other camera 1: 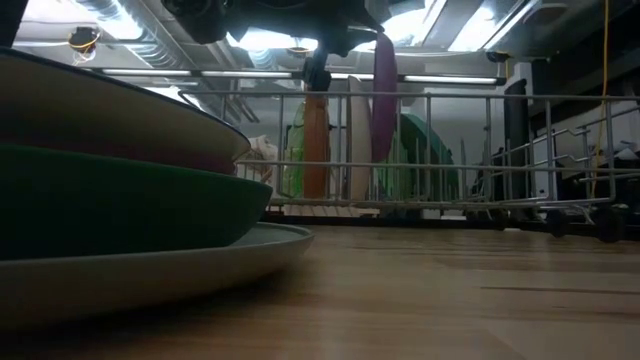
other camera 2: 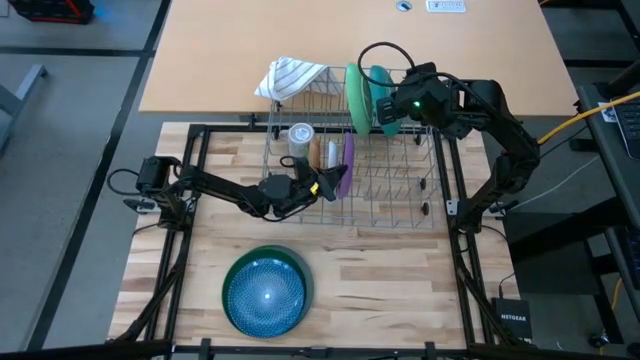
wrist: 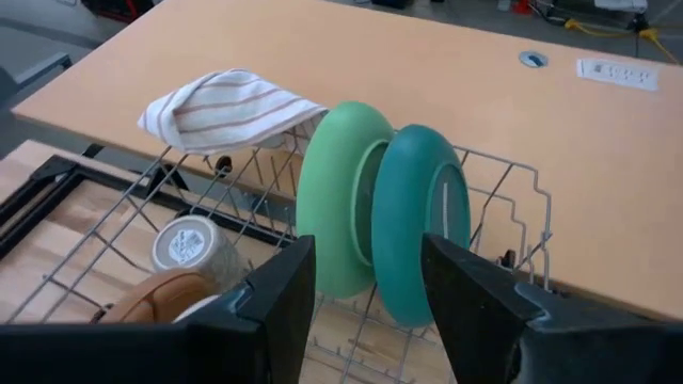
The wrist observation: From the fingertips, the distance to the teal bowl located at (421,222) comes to 10 inches.
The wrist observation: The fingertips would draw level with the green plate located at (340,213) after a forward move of 9 inches.
